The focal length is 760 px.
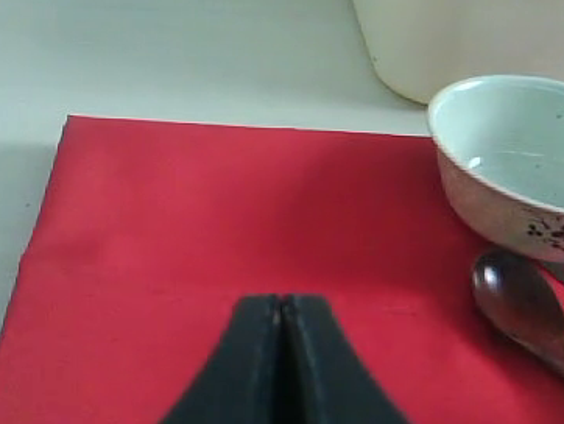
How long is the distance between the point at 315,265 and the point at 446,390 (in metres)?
0.081

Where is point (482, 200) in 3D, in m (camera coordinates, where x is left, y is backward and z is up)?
(-0.090, -0.347, 0.005)

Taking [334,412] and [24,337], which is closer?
[334,412]

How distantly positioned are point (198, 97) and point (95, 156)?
103 mm

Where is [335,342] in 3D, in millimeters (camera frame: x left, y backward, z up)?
(-7, -101, -17)

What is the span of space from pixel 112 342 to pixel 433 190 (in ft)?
0.609

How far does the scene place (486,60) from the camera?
46.1cm

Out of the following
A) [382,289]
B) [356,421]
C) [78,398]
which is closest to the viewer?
[356,421]

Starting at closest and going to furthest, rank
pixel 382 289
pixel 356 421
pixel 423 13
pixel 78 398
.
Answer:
pixel 356 421, pixel 78 398, pixel 382 289, pixel 423 13

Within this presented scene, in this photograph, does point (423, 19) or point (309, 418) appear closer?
point (309, 418)

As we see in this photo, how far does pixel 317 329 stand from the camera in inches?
4.10

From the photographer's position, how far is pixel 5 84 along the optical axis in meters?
0.480

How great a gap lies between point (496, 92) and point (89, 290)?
234mm

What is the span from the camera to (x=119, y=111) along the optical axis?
18.49 inches

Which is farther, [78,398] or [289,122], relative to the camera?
[289,122]

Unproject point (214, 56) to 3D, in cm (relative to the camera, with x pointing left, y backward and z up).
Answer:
(4.8, -53.2, 10.9)

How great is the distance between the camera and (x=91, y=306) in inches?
12.92

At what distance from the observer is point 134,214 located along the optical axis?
37.6 centimetres

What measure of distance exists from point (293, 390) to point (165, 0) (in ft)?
1.776

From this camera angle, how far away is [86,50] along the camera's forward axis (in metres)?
0.522

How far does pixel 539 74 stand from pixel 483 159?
0.292ft

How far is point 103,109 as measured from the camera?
0.469 m

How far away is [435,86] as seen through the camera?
1.589 ft
